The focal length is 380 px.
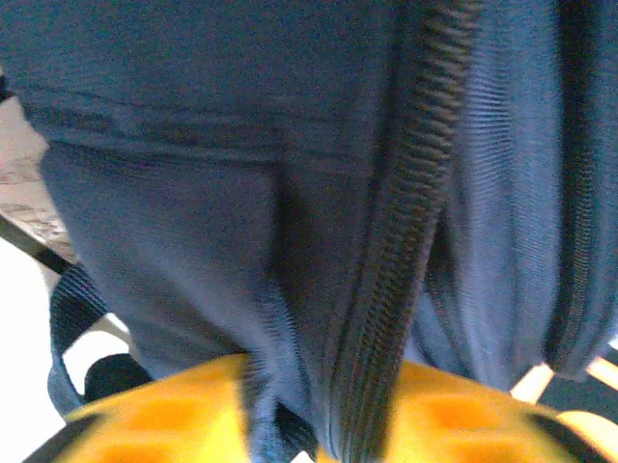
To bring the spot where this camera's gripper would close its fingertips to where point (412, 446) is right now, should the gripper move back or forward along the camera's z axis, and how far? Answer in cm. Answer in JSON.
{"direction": "back", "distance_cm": 3.6}

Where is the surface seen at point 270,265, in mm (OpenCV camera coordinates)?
(-7, 6, 77)

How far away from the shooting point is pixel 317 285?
2.95 inches

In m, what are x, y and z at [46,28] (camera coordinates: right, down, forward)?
(-0.043, -0.034, 0.062)

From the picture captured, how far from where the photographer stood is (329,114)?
0.062 meters

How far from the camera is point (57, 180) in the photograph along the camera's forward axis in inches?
2.94

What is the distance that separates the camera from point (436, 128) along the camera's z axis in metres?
0.056

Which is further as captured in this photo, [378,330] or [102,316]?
[102,316]

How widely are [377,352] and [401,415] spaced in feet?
0.036

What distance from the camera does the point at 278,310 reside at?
8.0 centimetres

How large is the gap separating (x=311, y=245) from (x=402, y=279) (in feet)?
0.060

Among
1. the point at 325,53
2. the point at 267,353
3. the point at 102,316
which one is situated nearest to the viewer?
the point at 325,53

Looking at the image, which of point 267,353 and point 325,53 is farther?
point 267,353

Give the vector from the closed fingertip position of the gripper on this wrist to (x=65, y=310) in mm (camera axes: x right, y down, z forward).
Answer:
(-66, -14, 8)

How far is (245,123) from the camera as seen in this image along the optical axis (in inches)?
2.57

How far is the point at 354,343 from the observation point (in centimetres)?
7.1

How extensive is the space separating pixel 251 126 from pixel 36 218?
0.060m

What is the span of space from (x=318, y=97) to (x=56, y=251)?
0.252ft

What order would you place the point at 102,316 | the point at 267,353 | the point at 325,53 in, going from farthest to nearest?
the point at 102,316, the point at 267,353, the point at 325,53

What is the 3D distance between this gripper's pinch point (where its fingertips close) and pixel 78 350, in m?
0.072

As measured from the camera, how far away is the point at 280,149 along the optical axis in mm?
67

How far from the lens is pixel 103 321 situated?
0.368 feet

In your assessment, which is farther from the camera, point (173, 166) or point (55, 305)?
point (55, 305)

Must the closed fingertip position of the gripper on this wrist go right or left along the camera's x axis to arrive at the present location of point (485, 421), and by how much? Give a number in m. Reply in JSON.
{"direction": "right", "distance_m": 0.027}

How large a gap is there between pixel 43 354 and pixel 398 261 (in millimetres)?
102

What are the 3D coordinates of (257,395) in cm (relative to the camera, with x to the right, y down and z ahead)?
(-0.9, 3.0, 7.0)

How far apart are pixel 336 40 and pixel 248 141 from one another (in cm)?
2.2
